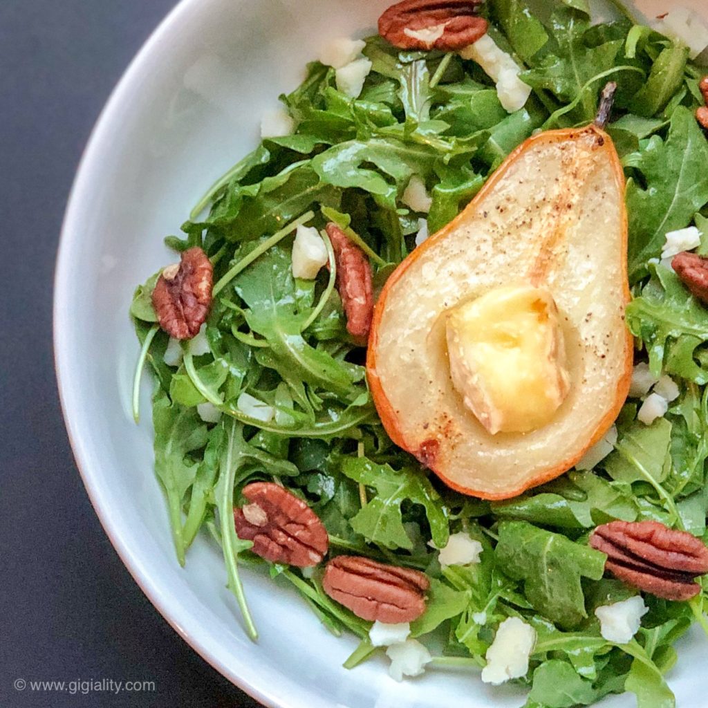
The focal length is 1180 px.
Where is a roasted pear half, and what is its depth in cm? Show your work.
Pixel: (511, 323)
Endpoints: (449, 484), (593, 124)
Size in the image = sqrt((593 - 449)**2 + (484 - 124)**2) = 388 px
Real size ~ 9.4 cm
Depth = focal length * real size / size in the image = 1180 * 9.4 / 388 = 28.6 cm
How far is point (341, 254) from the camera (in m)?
0.29
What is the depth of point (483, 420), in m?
0.28
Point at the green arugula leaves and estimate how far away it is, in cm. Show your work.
Pixel: (548, 569)
Endpoints: (500, 524), (586, 613)
Size in the image = sqrt((586 - 500)**2 + (613 - 524)**2) = 124 px
Real size ~ 3.0 cm
Depth = focal length * real size / size in the image = 1180 * 3.0 / 124 = 28.5 cm
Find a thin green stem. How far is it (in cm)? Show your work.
Pixel: (231, 537)
Endpoints: (231, 422), (253, 639)
Size in the image = sqrt((253 - 231)**2 + (639 - 422)**2) = 218 px
Real size ~ 5.3 cm
Depth = focal length * real size / size in the image = 1180 * 5.3 / 218 = 28.7 cm
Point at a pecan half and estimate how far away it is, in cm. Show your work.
Pixel: (353, 283)
Endpoints: (336, 225), (364, 341)
Size in the image = sqrt((364 - 336)**2 + (341 - 225)**2) = 119 px
Real size ~ 2.9 cm
Depth = focal length * real size / size in the image = 1180 * 2.9 / 119 = 28.8 cm
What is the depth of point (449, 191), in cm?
28.8
